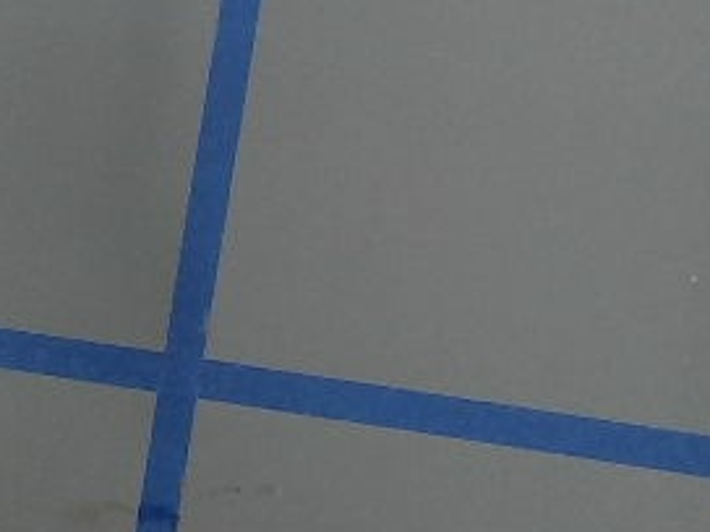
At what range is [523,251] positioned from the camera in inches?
12.00

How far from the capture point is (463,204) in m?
0.306

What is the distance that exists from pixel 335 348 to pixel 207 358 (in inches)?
1.25

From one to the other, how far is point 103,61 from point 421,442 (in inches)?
4.89

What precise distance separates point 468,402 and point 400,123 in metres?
0.071

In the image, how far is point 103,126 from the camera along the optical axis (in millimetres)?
303

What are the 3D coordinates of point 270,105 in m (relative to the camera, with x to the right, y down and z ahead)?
(-0.021, -0.040, 0.306)

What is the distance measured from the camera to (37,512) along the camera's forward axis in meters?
0.289

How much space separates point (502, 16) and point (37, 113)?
11.9cm

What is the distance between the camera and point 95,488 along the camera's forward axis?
291 millimetres

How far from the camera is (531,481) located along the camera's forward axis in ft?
0.975

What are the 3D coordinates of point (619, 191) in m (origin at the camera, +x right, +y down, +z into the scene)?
(0.065, -0.018, 0.308)

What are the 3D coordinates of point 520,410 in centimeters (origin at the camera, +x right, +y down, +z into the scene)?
(4.0, 3.6, 29.9)

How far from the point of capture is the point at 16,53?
30.5 cm

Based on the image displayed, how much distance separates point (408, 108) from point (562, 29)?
4.3 centimetres

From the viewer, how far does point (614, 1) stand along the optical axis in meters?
0.314

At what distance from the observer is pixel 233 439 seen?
0.966 feet

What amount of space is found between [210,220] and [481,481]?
0.093 metres
